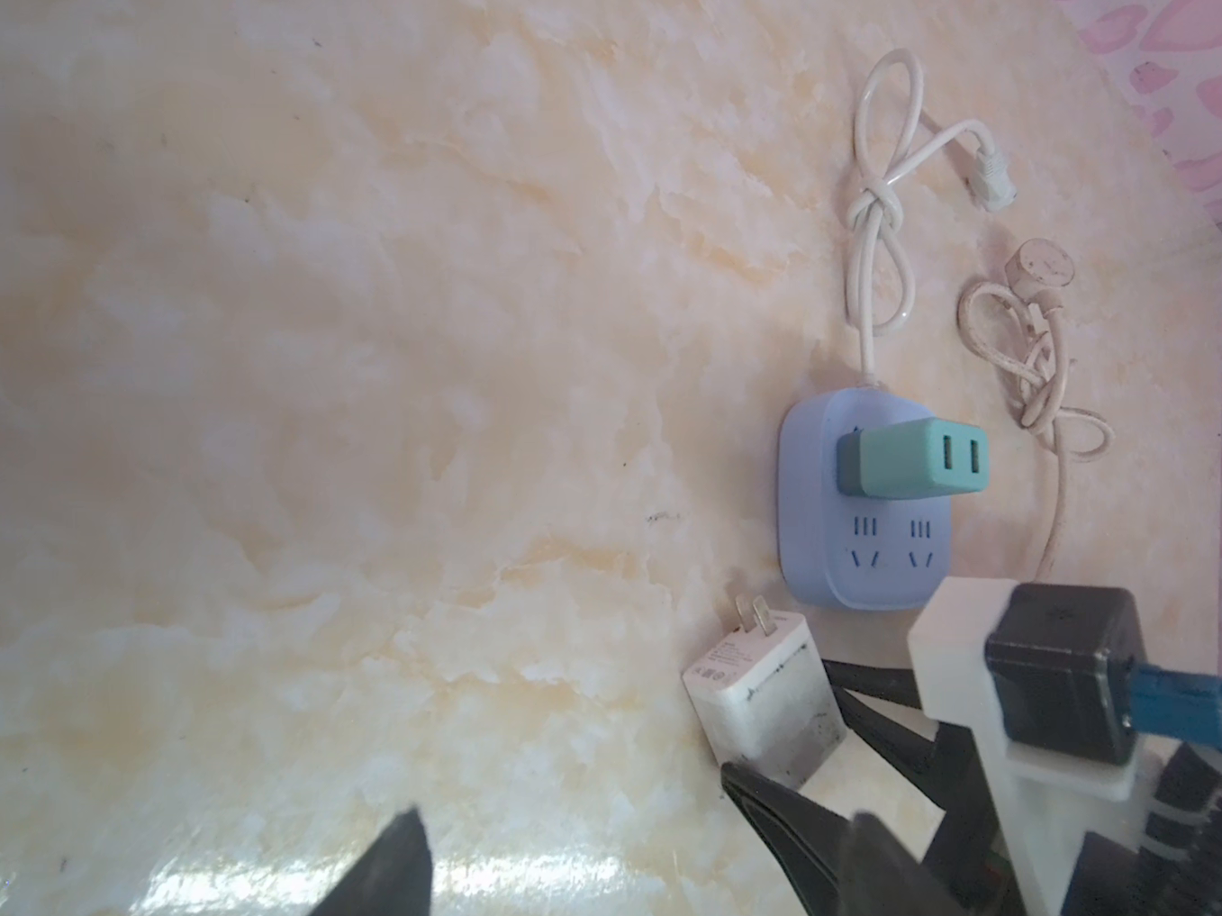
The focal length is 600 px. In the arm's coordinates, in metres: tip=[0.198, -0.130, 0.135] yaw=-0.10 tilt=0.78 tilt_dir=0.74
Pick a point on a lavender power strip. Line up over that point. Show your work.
Lavender power strip: pixel (867, 515)
Where the gripper would land: (424, 693)
Error right in the picture ~ 0.189 m
Error up in the picture ~ 0.059 m
Picture right, in the arm's axes = (cos(yaw), sin(yaw)) = (cos(-0.10), sin(-0.10)) = (0.995, -0.100)
Picture up, in the arm's axes = (-sin(yaw), cos(yaw)) = (0.100, 0.995)
Move = error right * picture right + error up * picture up = 0.189 * (0.995, -0.100) + 0.059 * (0.100, 0.995) = (0.194, 0.040) m
Goal = tip + move = (0.198, -0.130) + (0.194, 0.040) = (0.392, -0.090) m
Length of the move = sqrt(0.194**2 + 0.040**2) = 0.198 m
Lined up already (within 0.02 m)? 0.198 >= 0.02, so no
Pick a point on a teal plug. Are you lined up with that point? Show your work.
Teal plug: pixel (912, 466)
Where the gripper would land: (424, 693)
Error right in the picture ~ 0.168 m
Error up in the picture ~ 0.074 m
Picture right, in the arm's axes = (cos(yaw), sin(yaw)) = (cos(-0.10), sin(-0.10)) = (0.995, -0.100)
Picture up, in the arm's axes = (-sin(yaw), cos(yaw)) = (0.100, 0.995)
Move = error right * picture right + error up * picture up = 0.168 * (0.995, -0.100) + 0.074 * (0.100, 0.995) = (0.175, 0.057) m
Goal = tip + move = (0.198, -0.130) + (0.175, 0.057) = (0.373, -0.073) m
Length of the move = sqrt(0.175**2 + 0.057**2) = 0.184 m
Lined up (within 0.02 m)? 0.184 >= 0.02, so no
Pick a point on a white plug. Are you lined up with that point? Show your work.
White plug: pixel (764, 704)
Where the gripper would land: (424, 693)
Error right in the picture ~ 0.123 m
Error up in the picture ~ -0.014 m
Picture right, in the arm's axes = (cos(yaw), sin(yaw)) = (cos(-0.10), sin(-0.10)) = (0.995, -0.100)
Picture up, in the arm's axes = (-sin(yaw), cos(yaw)) = (0.100, 0.995)
Move = error right * picture right + error up * picture up = 0.123 * (0.995, -0.100) + (-0.014) * (0.100, 0.995) = (0.121, -0.026) m
Goal = tip + move = (0.198, -0.130) + (0.121, -0.026) = (0.319, -0.156) m
Length of the move = sqrt(0.121**2 + (-0.026)**2) = 0.124 m
Lined up (within 0.02 m)? 0.124 >= 0.02, so no
